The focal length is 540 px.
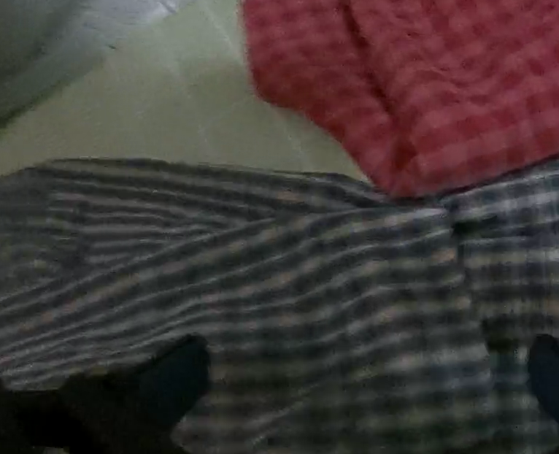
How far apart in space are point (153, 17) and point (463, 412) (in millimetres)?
338

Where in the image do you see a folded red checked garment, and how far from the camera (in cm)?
[515,22], 21.7 cm

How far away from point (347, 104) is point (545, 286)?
0.401 ft

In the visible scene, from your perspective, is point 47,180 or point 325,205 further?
point 47,180

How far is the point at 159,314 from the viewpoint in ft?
0.718

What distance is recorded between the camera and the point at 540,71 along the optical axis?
0.198 m

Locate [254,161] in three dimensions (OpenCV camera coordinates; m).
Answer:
(-0.012, -0.031, 0.259)

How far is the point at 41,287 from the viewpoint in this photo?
244 millimetres

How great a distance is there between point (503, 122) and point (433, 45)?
55 millimetres

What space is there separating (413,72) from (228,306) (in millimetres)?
122

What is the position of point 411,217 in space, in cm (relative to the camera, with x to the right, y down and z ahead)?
(4.7, -0.3, 19.1)

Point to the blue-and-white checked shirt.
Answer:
(331,276)

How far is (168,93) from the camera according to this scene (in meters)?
0.317

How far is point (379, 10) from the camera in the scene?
24.8 centimetres

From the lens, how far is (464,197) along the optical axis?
0.192 meters

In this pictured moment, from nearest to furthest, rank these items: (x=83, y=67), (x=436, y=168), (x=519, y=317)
1. (x=519, y=317)
2. (x=436, y=168)
3. (x=83, y=67)

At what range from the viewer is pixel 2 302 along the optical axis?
0.245 meters

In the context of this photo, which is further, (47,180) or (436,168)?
(47,180)

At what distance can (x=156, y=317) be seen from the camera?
8.61 inches
